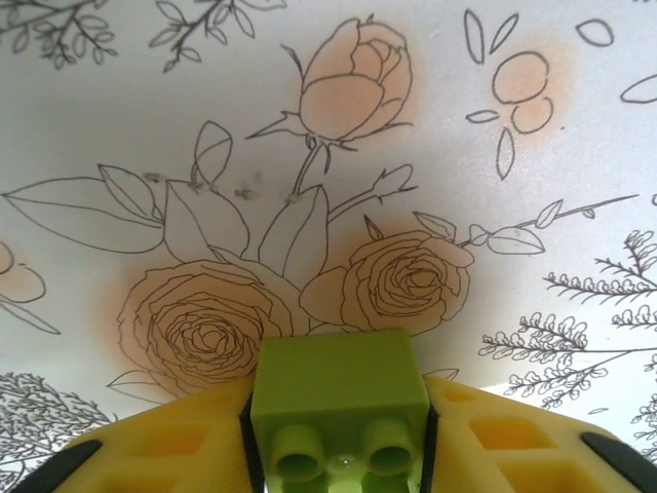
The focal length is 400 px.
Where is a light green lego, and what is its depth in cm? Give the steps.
Position in the image: (341, 405)
Edge pixels: (252, 411), (428, 411)
Span in pixels = 428 − 252 = 176 px
True span ≈ 3.2 cm
Distance from the camera = focal length × true span / span in pixels = 400 × 3.2 / 176 = 7.3 cm
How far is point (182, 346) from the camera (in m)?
0.085
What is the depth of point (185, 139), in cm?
6.4
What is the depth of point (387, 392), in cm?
7.4
